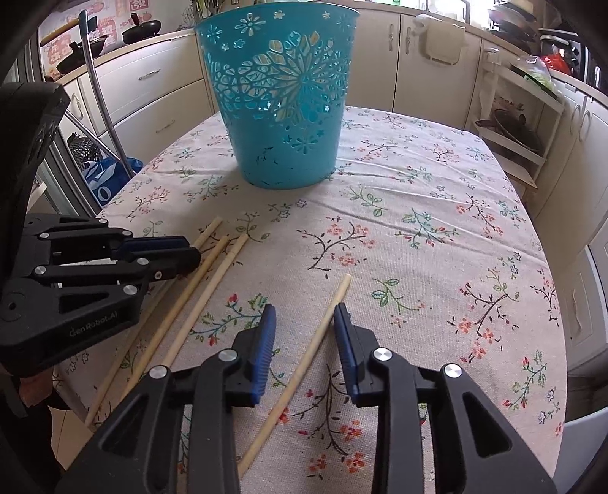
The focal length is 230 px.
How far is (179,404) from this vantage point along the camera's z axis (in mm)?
61

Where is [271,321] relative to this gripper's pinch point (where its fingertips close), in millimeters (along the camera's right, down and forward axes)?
(-17, -4, -20)

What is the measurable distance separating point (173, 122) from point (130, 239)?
1.339 metres

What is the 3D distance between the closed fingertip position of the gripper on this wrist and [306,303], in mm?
11

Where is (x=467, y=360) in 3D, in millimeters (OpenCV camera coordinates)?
(96, 62, 103)

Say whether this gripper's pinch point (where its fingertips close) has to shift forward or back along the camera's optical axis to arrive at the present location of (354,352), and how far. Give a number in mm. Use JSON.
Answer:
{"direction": "back", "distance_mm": 50}

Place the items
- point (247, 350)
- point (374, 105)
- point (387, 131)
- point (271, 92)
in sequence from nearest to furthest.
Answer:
point (247, 350) → point (271, 92) → point (387, 131) → point (374, 105)

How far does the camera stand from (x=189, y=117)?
1.116 metres

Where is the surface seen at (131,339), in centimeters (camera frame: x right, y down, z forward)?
(-11.8, 5.7, 11.8)

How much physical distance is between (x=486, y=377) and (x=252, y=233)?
0.191 metres

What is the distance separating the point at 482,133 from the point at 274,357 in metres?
1.003

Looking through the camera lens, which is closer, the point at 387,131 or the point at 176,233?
the point at 176,233

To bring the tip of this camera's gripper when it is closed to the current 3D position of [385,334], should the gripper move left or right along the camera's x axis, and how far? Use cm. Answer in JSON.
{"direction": "right", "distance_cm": 4.4}

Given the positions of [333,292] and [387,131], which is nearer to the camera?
[333,292]

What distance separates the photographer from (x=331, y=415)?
9.5cm

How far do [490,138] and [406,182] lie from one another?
82.9 centimetres

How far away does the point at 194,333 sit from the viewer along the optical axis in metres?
0.125

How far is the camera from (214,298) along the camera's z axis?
0.140 m

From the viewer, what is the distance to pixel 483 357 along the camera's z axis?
10.2 centimetres

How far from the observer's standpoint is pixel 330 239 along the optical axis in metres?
0.167

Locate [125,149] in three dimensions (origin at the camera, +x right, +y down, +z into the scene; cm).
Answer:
(-88.4, -51.3, 80.3)

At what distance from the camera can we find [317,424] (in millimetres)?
92

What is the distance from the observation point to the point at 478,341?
109mm

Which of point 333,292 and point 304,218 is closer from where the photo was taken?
point 333,292

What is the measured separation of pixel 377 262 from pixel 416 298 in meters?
0.037

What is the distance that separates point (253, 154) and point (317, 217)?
2.97 inches

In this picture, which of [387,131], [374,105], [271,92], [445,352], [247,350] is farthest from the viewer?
[374,105]
